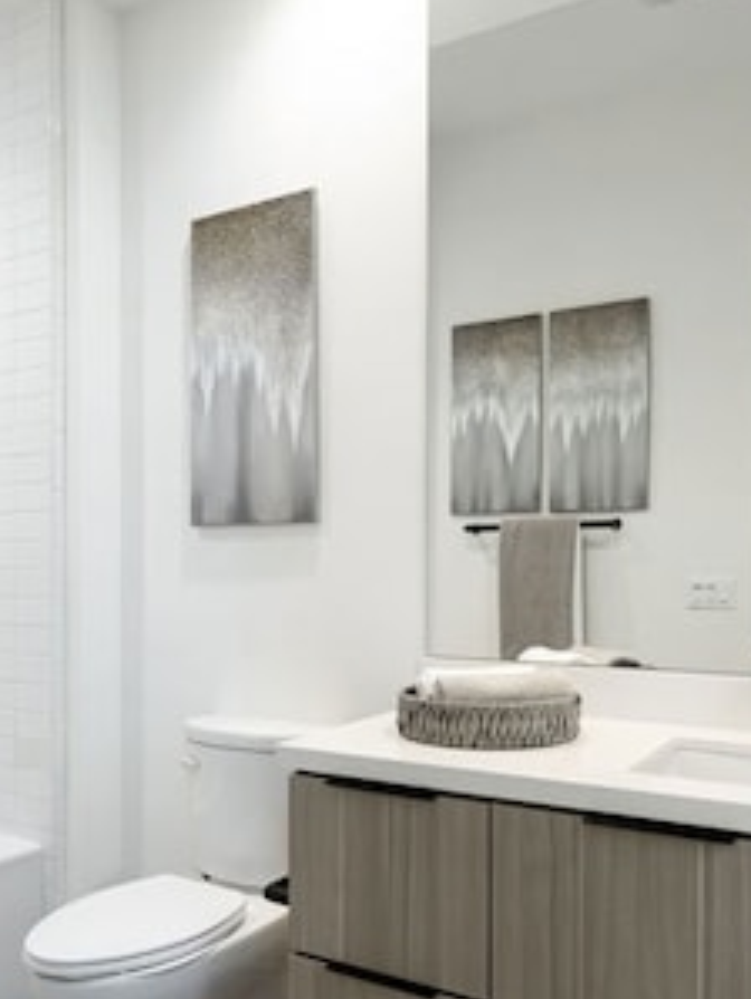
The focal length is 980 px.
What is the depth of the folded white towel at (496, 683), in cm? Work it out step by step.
Opposite edges: (412, 687), (570, 681)
Physical span ≈ 26.8 cm
Span in the image = √((570 − 412)² + (687 − 681)²) = 158 px
Distance = focal length × physical span / span in the image = 980 × 26.8 / 158 = 166.2 cm
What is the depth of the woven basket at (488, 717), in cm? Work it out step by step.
Opposite edges: (396, 719), (579, 724)
Physical span ≈ 30.6 cm
Span in the image = √((579 − 396)² + (724 − 719)²) = 183 px
Distance = focal length × physical span / span in the image = 980 × 30.6 / 183 = 163.9 cm
